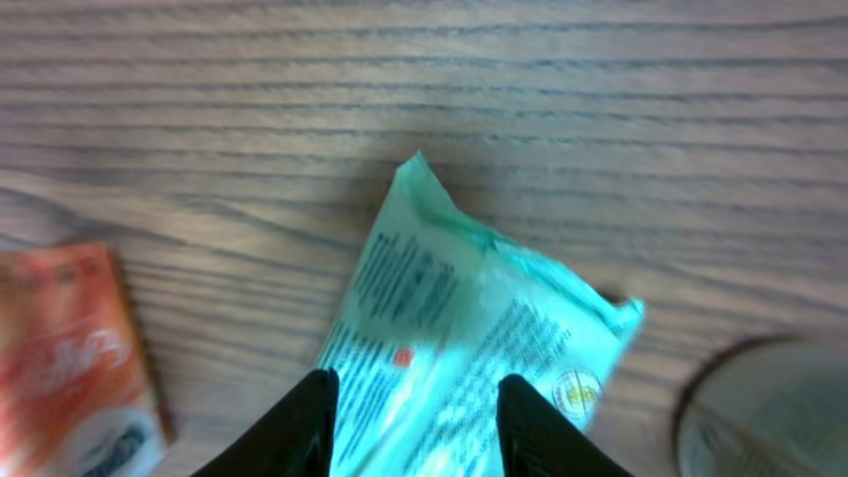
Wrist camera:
Q1. Which direction, left or right as seen in the image, should the teal wipes packet at x=486, y=285 be nudged to get it farther from the orange packet at x=84, y=423?
A1. right

Q2. Reading the picture upward from its lower edge, which comes last, the teal wipes packet at x=486, y=285 or the orange packet at x=84, y=423?
A2. the teal wipes packet

Q3. If a zoomed-in crop is centered on the orange packet at x=84, y=423 and I want it on the teal wipes packet at x=486, y=285 instead, which way do I slide the crop, right or left?
A3. right

